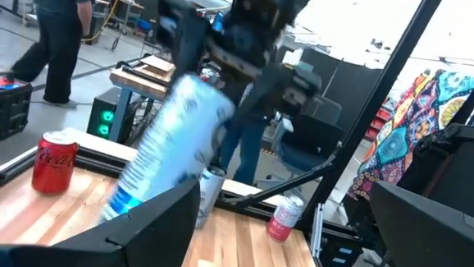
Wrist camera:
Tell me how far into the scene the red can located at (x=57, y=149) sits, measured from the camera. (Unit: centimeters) About 51.8 centimeters
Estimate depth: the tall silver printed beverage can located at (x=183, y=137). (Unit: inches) About 8.2 inches
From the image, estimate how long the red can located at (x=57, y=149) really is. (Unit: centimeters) About 13.1 centimeters
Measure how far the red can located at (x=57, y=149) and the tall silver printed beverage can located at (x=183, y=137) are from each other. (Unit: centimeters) About 46.3 centimeters
